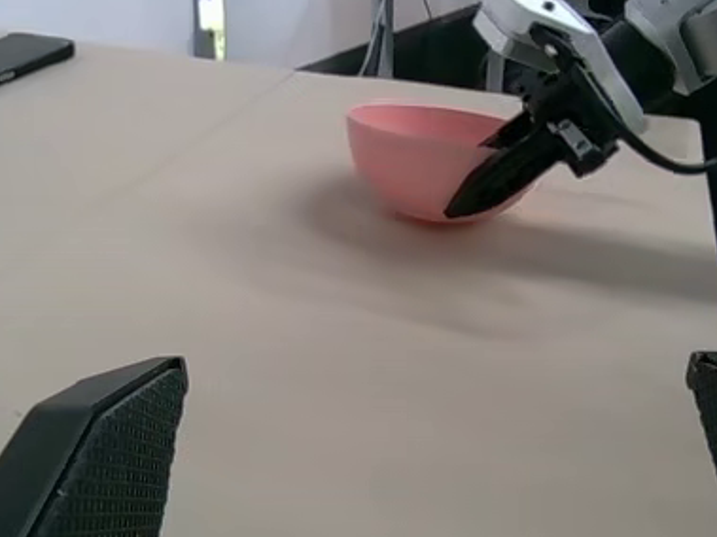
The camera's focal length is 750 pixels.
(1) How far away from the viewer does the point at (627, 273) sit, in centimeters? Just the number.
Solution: 42.3
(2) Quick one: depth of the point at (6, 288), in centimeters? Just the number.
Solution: 41.0
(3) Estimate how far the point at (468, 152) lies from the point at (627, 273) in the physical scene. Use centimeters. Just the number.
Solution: 11.4
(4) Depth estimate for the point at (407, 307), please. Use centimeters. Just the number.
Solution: 39.0
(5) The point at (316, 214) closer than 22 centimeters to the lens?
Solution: No
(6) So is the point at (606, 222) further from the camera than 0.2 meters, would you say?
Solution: Yes
